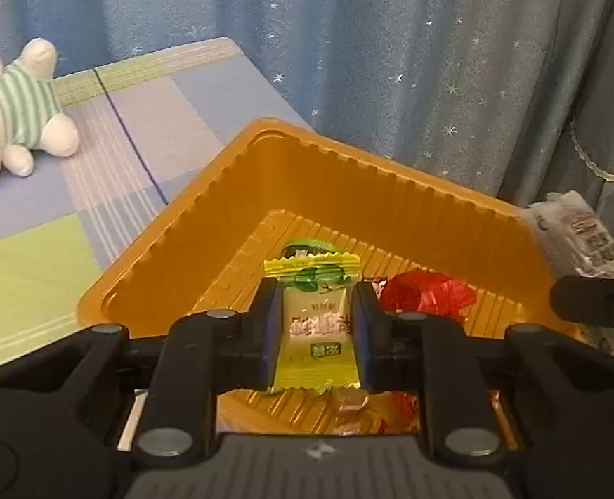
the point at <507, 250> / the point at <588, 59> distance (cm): 95
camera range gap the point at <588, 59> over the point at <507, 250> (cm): 68
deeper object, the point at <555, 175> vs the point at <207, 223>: point at <555, 175>
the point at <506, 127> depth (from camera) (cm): 119
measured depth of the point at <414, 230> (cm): 37
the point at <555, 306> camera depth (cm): 20
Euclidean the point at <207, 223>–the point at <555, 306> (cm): 23
